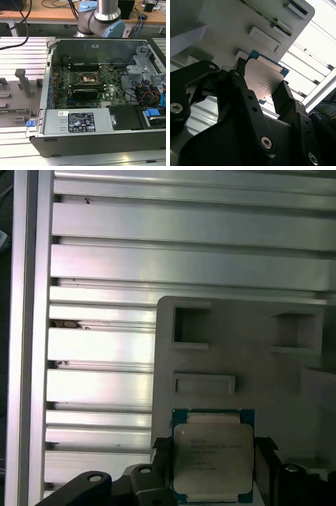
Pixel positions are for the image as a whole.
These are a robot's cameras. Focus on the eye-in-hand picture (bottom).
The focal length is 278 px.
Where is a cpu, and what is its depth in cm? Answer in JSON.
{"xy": [213, 461], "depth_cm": 14.0}
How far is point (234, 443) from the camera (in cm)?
14.1
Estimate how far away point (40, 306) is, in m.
0.261
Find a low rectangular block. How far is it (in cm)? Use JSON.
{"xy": [204, 383], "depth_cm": 25.0}
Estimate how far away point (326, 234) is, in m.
0.268
